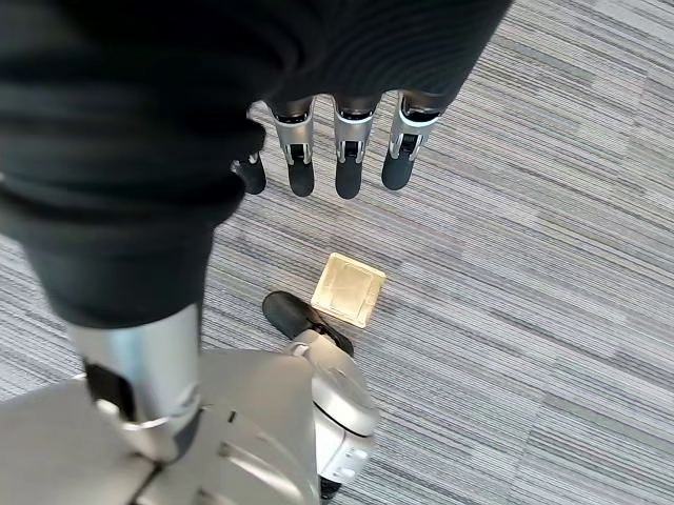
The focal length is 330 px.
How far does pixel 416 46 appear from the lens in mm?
75

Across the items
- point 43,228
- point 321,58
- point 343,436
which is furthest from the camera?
point 343,436

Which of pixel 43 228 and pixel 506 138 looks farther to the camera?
pixel 506 138

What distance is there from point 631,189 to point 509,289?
0.950 feet

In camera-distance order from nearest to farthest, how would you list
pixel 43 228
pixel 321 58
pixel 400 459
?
pixel 43 228 → pixel 321 58 → pixel 400 459

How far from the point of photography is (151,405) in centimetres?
7.5

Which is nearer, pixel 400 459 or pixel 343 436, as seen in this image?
pixel 343 436

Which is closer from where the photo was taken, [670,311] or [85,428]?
[85,428]

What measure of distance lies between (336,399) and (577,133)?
0.65 m

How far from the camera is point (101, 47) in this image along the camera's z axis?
3.9 cm

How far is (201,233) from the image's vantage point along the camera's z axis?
61 millimetres

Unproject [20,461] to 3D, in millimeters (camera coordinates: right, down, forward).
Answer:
(-64, 41, 70)

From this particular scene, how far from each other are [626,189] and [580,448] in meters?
0.46

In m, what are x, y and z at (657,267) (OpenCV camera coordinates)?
(0.599, -0.002, 0.583)

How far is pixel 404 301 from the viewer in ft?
1.90

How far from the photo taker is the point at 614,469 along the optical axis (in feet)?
1.86

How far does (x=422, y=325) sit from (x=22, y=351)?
0.69 meters

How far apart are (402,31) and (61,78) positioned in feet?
0.21

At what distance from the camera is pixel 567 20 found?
0.60m

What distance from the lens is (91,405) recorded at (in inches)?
3.43

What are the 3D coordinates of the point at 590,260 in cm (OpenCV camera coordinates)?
(47.4, -1.5, 58.4)

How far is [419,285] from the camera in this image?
58.0 cm

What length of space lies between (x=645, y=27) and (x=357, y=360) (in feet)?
2.71
